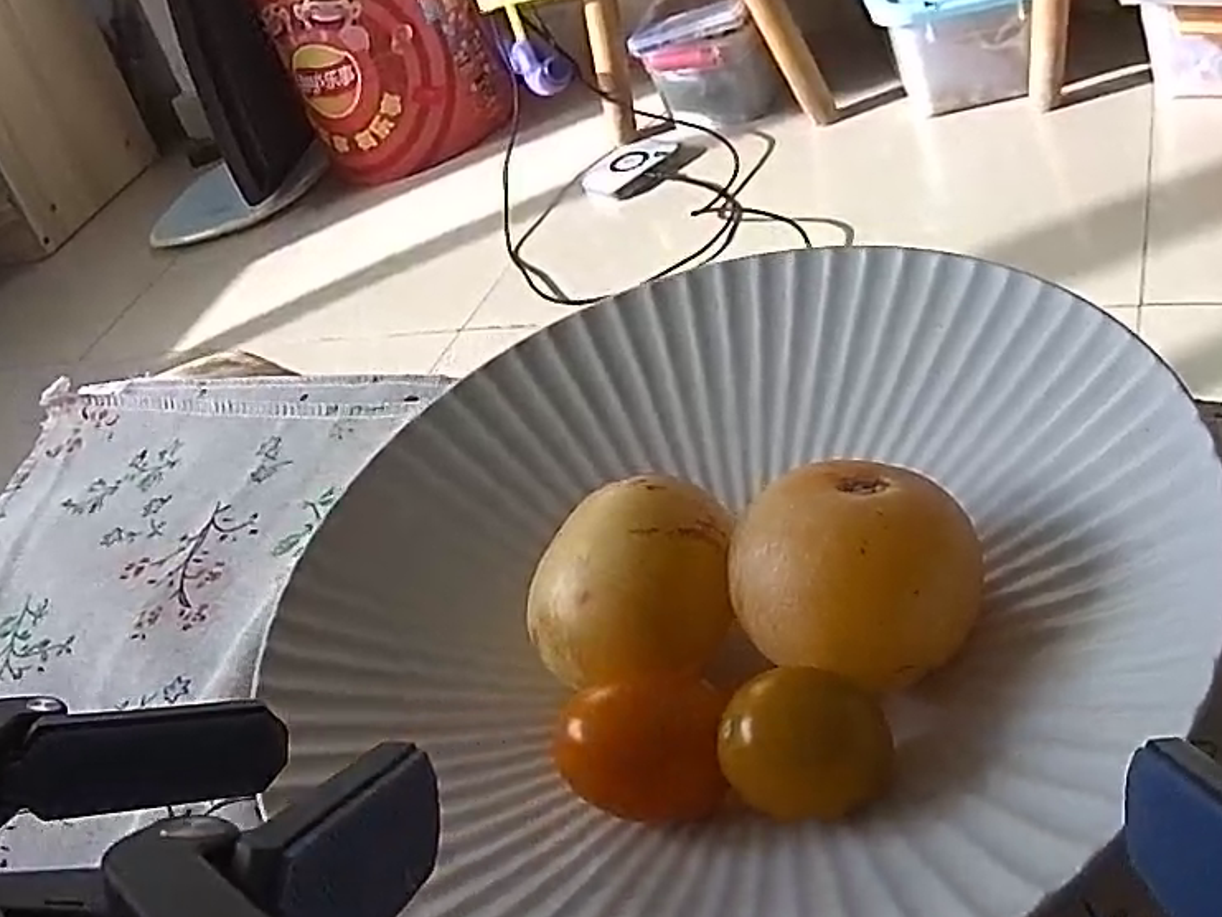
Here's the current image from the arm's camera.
what is distance of the yellow round fruit at column 629, row 583 to the camera
In this image, the depth of the yellow round fruit at column 629, row 583 is roughly 241 mm.
Before the grasp: does the larger tan fruit at column 855, row 569 fit within a 26 mm grip aperture? (yes/no)
No.
Which has the lower depth value, the white ribbed plate or the yellow-orange small fruit at column 805, row 743?
Between the white ribbed plate and the yellow-orange small fruit at column 805, row 743, the one more in the foreground is the yellow-orange small fruit.
how wide would u say the yellow-orange small fruit at column 805, row 743 is
Measured across, the yellow-orange small fruit at column 805, row 743 comes to 32 mm.
What's the straight distance from the larger tan fruit at column 855, row 569 over to the yellow round fruit at column 629, row 583?
In the real scene, the larger tan fruit at column 855, row 569 and the yellow round fruit at column 629, row 583 are separated by 46 mm, point to point.
Set the gripper width for the orange small fruit at column 640, row 747: how wide is it?
The orange small fruit at column 640, row 747 has a width of 31 mm.
